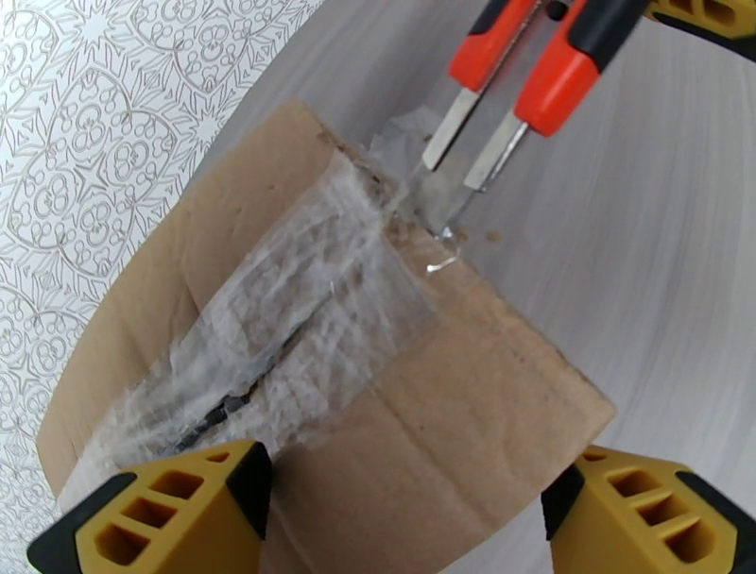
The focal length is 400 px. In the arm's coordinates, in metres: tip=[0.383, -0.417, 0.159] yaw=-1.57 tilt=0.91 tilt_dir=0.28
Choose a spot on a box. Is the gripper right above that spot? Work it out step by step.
Box: pixel (454, 396)
Going straight down, the gripper lands at: (405, 469)
Error right in the picture ≈ 0.015 m
Error up in the picture ≈ 0.017 m
Picture right, in the arm's axes = (cos(yaw), sin(yaw)) = (cos(-1.57), sin(-1.57)) = (0.001, -1.000)
Picture up, in the arm's axes = (-sin(yaw), cos(yaw)) = (1.000, 0.001)
Move = error right × picture right + error up × picture up = 0.015 × (0.001, -1.000) + 0.017 × (1.000, 0.001) = (0.017, -0.015) m
New position = tip + move = (0.383, -0.417) + (0.017, -0.015) = (0.400, -0.432) m
Distance to move = √(0.017² + (-0.015)²) = 0.023 m
Lined up (within 0.02 m)? 0.023 ≥ 0.02, so no
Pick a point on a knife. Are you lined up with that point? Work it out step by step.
Knife: pixel (560, 83)
Going straight down, the gripper lands at: (405, 469)
Error right in the picture ≈ 0.046 m
Error up in the picture ≈ 0.069 m
Picture right, in the arm's axes = (cos(yaw), sin(yaw)) = (cos(-1.57), sin(-1.57)) = (0.001, -1.000)
Picture up, in the arm's axes = (-sin(yaw), cos(yaw)) = (1.000, 0.001)
Move = error right × picture right + error up × picture up = 0.046 × (0.001, -1.000) + 0.069 × (1.000, 0.001) = (0.069, -0.046) m
New position = tip + move = (0.383, -0.417) + (0.069, -0.046) = (0.452, -0.463) m
Distance to move = √(0.069² + (-0.046)²) = 0.083 m
Lined up (within 0.02 m)? 0.083 ≥ 0.02, so no
